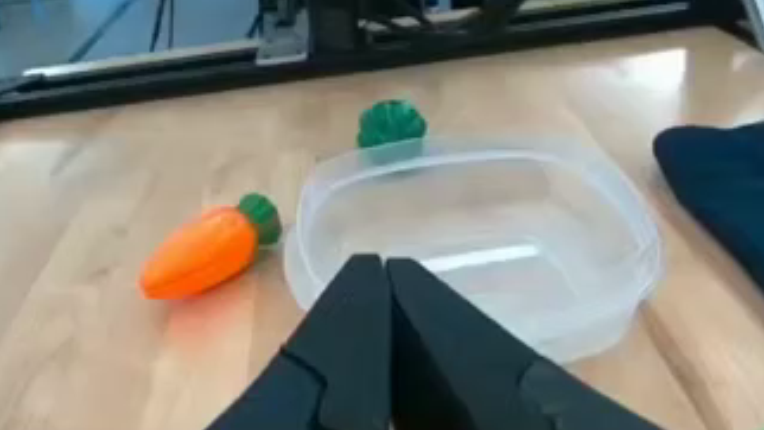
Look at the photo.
In a straight line, how far is the carrot at pixel (207, 250) from the fingertips? In metres, please. Tell me briefly.
Answer: Close to 0.332 m.
